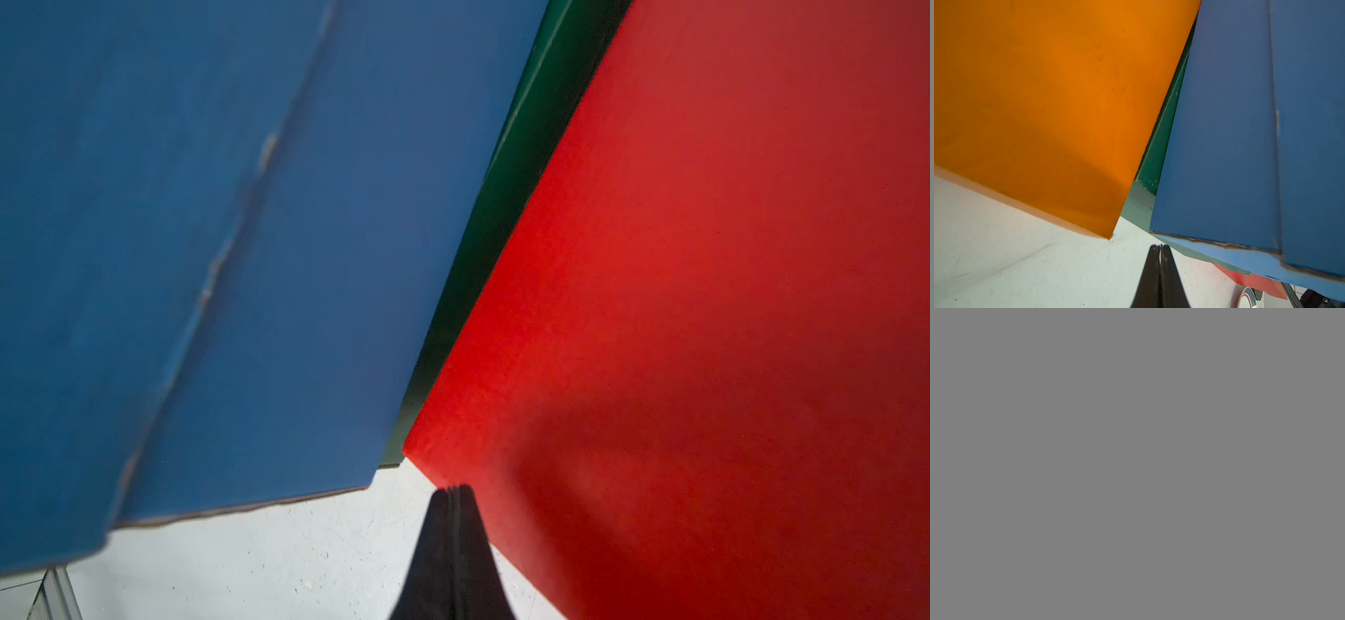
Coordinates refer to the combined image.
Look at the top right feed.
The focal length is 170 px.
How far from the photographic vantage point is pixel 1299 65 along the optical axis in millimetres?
85

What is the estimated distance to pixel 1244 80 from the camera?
112 millimetres

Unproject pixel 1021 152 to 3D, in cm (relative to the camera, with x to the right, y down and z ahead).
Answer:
(-5.0, 0.0, 7.8)

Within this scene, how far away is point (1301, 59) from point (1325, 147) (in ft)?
0.168

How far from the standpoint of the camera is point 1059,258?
0.189m

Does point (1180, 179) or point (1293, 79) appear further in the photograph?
point (1180, 179)

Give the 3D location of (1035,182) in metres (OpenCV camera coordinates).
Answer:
(-0.045, 0.012, 0.080)

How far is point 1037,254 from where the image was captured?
0.176 metres

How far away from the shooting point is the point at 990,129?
2.84 inches

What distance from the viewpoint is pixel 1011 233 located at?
0.166 metres

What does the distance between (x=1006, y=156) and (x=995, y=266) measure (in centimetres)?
13.7

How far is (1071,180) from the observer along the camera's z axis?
91 mm

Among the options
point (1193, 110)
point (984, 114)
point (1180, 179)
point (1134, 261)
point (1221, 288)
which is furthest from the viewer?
point (1221, 288)

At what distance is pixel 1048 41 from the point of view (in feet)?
0.299

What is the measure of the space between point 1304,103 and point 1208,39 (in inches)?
5.11

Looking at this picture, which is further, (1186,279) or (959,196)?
(1186,279)

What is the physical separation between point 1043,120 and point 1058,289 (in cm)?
17.9
